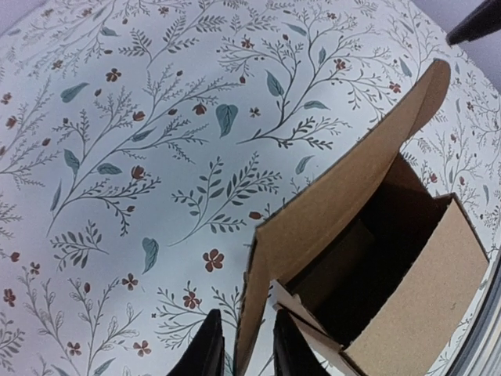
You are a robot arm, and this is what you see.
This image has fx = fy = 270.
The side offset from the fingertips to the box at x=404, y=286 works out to 7.3 cm to the right.
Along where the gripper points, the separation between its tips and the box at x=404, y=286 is 1.3 cm.
